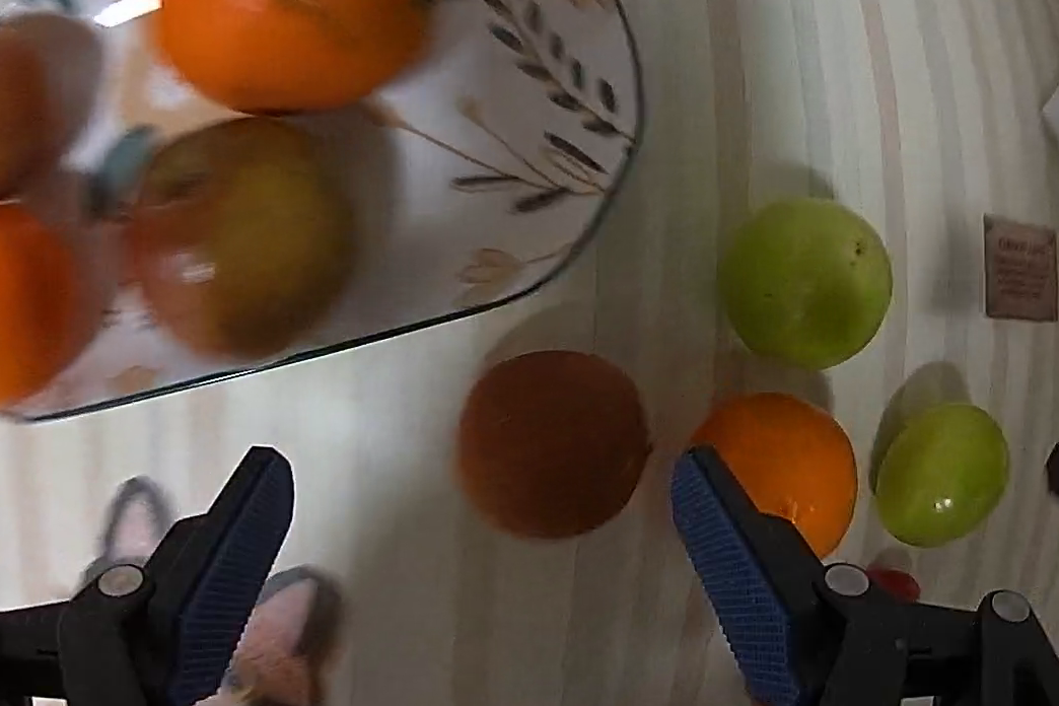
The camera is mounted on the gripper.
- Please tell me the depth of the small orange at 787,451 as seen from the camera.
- About 164 mm.
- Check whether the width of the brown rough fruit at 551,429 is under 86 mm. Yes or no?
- Yes.
